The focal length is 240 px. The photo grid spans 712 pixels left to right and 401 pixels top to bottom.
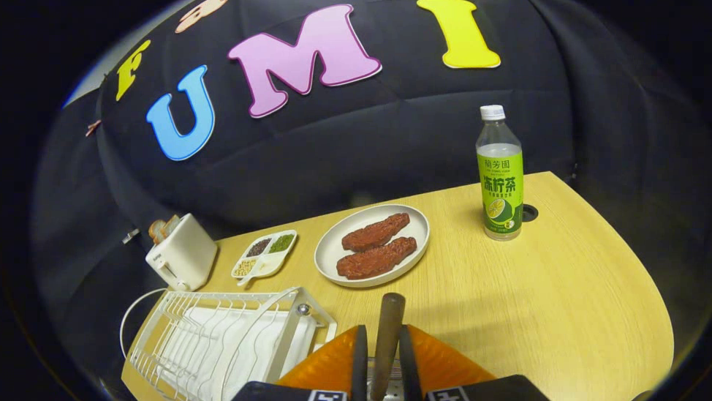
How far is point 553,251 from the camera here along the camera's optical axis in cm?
23.3

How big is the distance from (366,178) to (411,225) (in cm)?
25.9

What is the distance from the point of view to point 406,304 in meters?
0.268

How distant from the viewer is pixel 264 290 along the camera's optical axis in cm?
40.8

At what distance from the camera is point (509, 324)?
0.591 feet

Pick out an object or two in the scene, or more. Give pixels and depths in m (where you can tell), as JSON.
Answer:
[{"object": "spoon", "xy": [387, 339], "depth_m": 0.111}, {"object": "white wire dish rack", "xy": [216, 339]}, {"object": "pale oval plate", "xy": [332, 252], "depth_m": 0.431}]

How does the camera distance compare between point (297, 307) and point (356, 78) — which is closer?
point (297, 307)

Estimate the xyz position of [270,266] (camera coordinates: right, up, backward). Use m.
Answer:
(-0.181, -0.151, -0.460)

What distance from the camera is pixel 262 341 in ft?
0.905

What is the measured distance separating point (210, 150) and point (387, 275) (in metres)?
0.655

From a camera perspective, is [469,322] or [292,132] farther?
[292,132]

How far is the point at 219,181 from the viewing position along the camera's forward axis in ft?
2.198

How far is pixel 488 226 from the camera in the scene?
31.1 centimetres

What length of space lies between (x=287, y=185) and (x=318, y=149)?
5.85 inches

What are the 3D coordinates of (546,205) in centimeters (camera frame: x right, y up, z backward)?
(31.9, 0.4, -31.3)

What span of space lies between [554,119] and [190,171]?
1133mm

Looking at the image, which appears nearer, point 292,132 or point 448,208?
point 448,208

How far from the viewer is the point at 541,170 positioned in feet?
1.828
